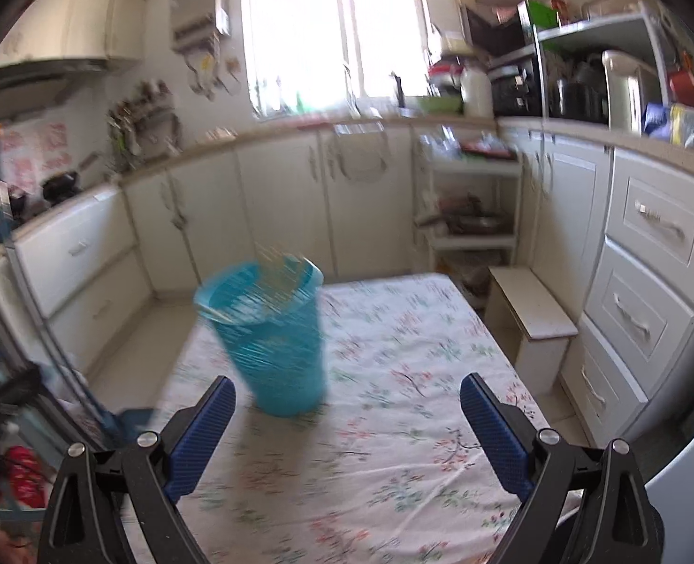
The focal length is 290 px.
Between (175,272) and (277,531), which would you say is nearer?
(277,531)

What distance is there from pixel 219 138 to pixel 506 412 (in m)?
1.46

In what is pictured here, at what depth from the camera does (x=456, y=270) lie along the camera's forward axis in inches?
42.16

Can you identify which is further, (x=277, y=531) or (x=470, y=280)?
(x=470, y=280)

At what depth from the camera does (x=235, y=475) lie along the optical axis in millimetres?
244

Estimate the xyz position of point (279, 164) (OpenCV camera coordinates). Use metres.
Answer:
(-0.279, -0.489, 1.102)

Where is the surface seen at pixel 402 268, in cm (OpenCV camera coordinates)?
(25.4, -6.5, 130.9)

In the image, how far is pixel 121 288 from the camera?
1.17 metres

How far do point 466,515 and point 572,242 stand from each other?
29.80 inches

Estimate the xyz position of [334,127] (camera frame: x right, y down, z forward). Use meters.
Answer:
(-0.051, -0.609, 1.016)

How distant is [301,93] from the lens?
4.644ft

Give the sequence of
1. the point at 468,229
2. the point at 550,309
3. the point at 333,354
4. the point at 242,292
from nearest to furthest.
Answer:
the point at 242,292
the point at 333,354
the point at 550,309
the point at 468,229

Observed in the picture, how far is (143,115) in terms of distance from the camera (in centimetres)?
124.6

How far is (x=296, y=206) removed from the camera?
119.1 cm

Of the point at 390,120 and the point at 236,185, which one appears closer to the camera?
the point at 390,120

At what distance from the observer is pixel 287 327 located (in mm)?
256

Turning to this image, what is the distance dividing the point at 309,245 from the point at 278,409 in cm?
101.9

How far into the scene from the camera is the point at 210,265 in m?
1.34

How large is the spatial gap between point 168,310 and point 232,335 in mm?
1442

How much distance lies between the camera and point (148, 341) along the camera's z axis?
1147 millimetres

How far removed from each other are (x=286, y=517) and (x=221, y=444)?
0.13 m

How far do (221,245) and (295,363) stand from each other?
1172 millimetres

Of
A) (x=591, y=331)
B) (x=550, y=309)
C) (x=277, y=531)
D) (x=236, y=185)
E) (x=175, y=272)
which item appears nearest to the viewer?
(x=277, y=531)
